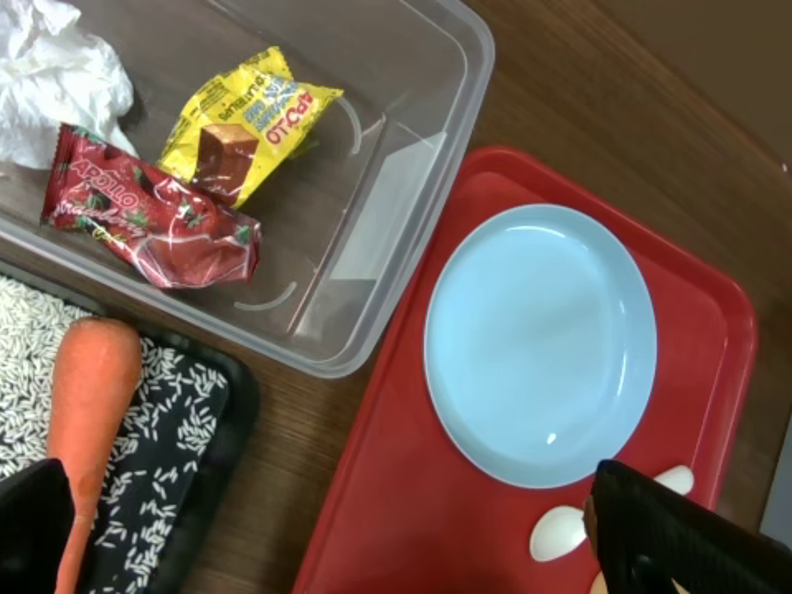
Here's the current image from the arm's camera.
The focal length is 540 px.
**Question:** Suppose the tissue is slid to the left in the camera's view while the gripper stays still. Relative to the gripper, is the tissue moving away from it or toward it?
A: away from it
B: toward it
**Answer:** A

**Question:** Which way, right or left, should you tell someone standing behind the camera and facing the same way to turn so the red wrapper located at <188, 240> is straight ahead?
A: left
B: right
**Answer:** A

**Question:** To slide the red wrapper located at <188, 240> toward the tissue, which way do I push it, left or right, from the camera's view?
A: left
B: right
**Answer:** A

